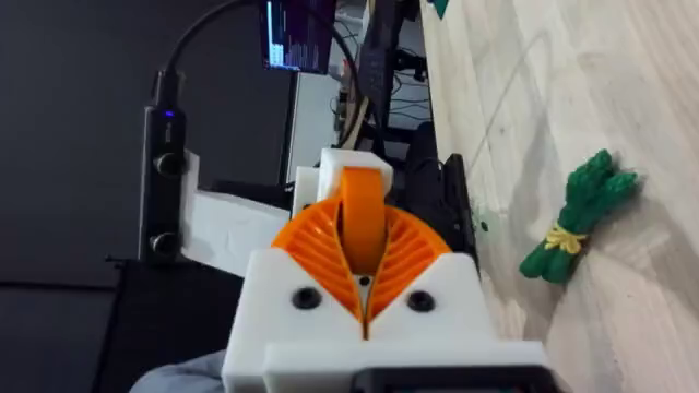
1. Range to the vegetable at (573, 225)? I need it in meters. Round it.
0.26
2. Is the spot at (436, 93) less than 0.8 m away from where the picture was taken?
Yes
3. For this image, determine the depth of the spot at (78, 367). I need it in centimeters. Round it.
176
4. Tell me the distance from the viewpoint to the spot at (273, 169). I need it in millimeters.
2203
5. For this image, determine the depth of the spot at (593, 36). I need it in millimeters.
283
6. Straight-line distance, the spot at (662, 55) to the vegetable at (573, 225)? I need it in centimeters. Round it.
11
